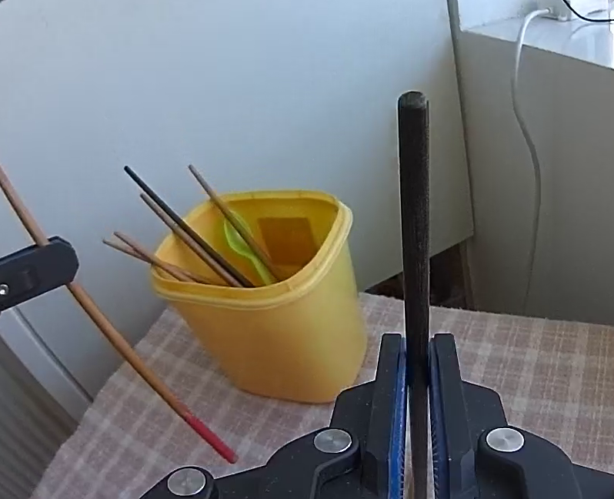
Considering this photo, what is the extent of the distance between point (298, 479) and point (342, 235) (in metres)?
0.247

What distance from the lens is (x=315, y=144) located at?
0.530 m

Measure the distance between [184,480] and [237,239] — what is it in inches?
12.63

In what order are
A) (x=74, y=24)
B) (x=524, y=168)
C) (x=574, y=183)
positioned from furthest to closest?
(x=524, y=168)
(x=574, y=183)
(x=74, y=24)

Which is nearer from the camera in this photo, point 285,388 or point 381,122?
point 285,388

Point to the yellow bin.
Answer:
(273, 323)

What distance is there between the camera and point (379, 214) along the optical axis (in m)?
0.609

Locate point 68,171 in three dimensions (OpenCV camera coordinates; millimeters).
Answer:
(-255, -76, 451)

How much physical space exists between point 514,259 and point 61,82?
1.919 feet

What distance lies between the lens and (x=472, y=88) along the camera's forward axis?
526 mm

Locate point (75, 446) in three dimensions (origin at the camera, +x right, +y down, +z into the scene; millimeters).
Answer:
(-234, 187, 395)

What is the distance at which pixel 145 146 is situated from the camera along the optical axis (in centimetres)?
46.9

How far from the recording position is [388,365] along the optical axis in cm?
10.3

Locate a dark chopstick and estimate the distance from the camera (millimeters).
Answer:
[413,215], 90 millimeters

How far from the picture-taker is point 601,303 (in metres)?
0.444

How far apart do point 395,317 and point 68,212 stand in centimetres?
36.0

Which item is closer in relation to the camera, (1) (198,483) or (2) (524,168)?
(1) (198,483)

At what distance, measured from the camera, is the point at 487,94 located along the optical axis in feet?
1.640

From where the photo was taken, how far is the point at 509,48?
42.8 cm
